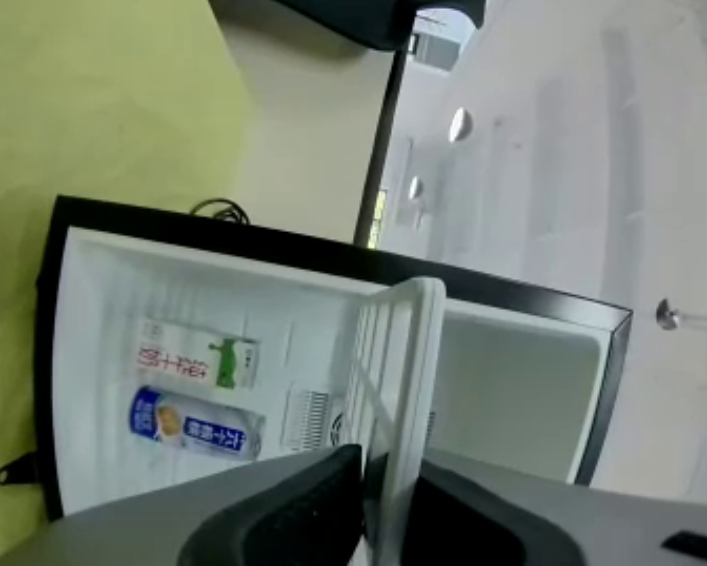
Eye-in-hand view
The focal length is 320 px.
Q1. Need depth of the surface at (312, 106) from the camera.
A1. 0.59 m.

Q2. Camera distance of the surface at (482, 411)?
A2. 0.34 m.

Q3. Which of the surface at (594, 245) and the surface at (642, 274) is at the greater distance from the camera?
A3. The surface at (594, 245).

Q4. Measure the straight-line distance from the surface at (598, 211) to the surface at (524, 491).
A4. 3.37 m.

